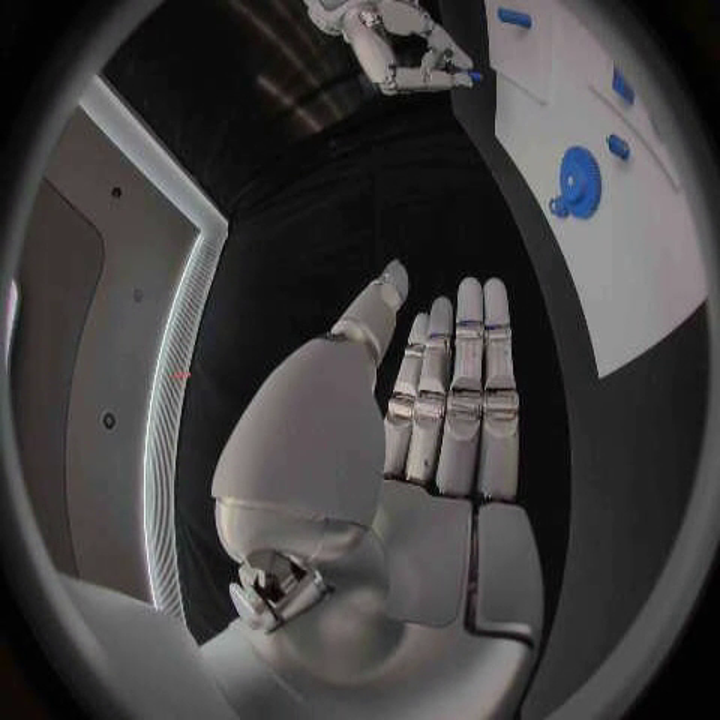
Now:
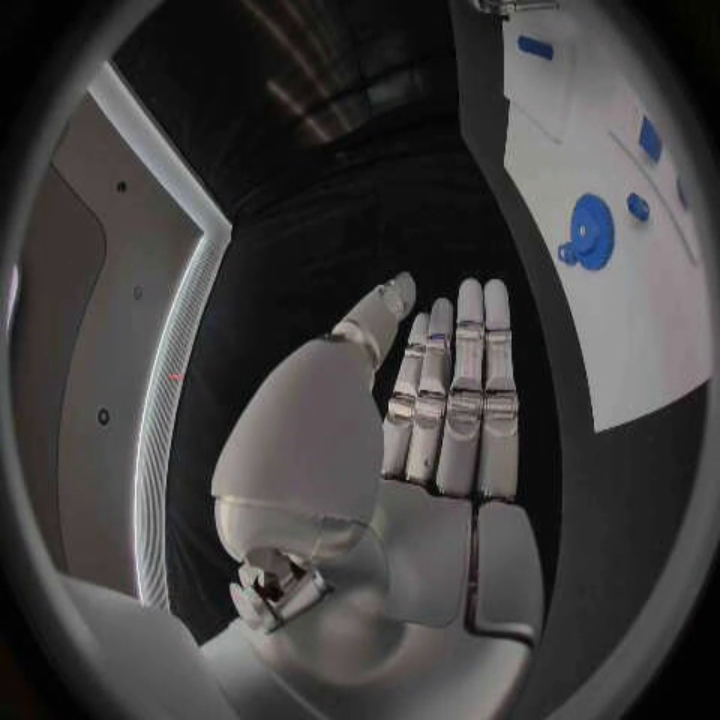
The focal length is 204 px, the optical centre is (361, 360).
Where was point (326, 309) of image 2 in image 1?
[327, 301]
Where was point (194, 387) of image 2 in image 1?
[198, 385]
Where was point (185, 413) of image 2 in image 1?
[190, 412]
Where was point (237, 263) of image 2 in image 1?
[235, 258]
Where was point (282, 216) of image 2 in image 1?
[278, 208]
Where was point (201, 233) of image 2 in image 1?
[198, 231]
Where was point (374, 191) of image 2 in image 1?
[369, 176]
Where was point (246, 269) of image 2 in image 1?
[245, 263]
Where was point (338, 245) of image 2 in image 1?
[335, 231]
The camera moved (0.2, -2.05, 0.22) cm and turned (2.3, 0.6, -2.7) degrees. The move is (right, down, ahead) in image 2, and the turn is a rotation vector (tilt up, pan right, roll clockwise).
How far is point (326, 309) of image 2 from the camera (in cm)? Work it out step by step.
Same point in image 1: (327, 301)
Lens distortion: too large to triangulate
Depth: about 88.9 cm
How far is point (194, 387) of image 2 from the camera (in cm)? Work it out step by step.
Same point in image 1: (198, 385)
Lens distortion: too large to triangulate
Depth: about 130.0 cm
